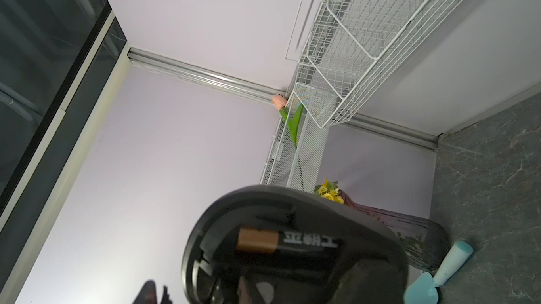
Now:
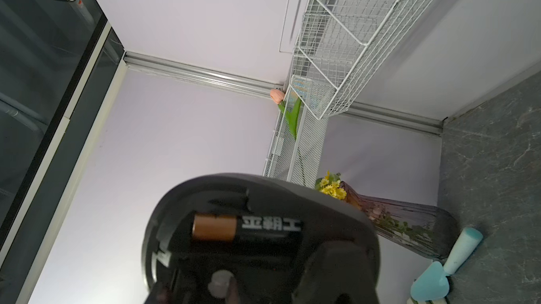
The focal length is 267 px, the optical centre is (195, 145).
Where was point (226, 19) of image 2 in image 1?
[235, 23]
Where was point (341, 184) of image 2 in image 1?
[339, 192]
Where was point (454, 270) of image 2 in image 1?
[443, 282]
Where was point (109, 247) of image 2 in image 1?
[104, 243]
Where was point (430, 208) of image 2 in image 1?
[423, 220]
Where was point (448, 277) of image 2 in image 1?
[438, 288]
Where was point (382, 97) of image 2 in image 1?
[381, 110]
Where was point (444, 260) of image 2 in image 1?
[435, 271]
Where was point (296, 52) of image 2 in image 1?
[302, 61]
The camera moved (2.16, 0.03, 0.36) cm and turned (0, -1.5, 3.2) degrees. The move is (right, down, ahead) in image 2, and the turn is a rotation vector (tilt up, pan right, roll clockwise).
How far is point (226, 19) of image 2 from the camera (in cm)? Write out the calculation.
In image 1: (235, 23)
Lens distortion: small, but non-square pixels can throw off triangulation
Depth by eye ≈ 61.7 cm
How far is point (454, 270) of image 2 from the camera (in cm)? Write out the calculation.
In image 1: (443, 282)
Lens distortion: small, but non-square pixels can throw off triangulation
Depth by eye ≈ 50.7 cm
